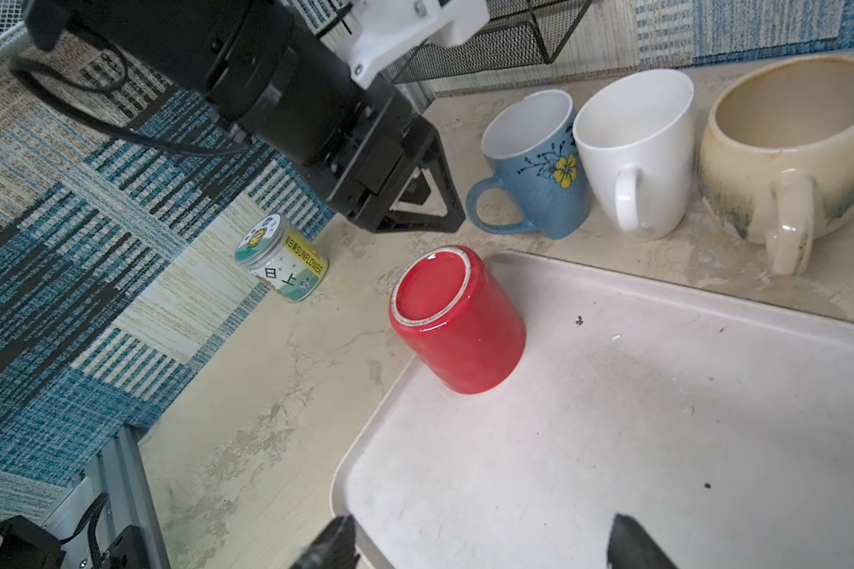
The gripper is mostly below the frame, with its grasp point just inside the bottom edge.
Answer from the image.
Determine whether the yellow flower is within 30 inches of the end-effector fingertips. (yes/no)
yes
